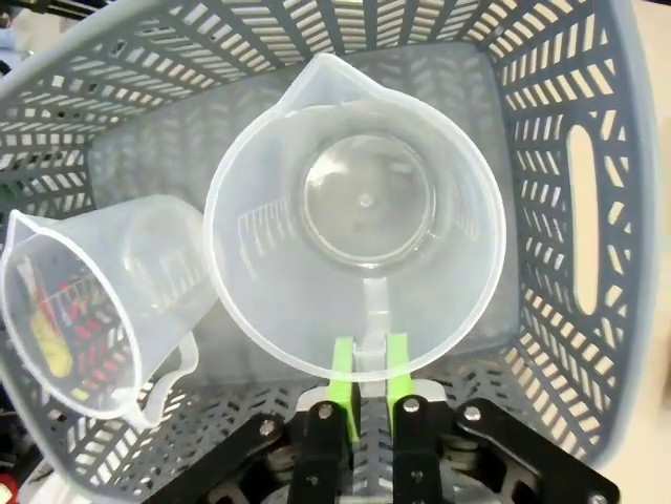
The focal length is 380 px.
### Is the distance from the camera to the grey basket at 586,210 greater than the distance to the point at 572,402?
yes

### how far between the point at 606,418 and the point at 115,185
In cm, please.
about 31.8 cm

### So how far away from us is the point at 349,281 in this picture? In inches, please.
about 8.2 in

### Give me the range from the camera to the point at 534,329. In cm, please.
about 21.4 cm

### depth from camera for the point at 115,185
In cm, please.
about 23.2 cm

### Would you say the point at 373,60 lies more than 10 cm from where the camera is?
yes

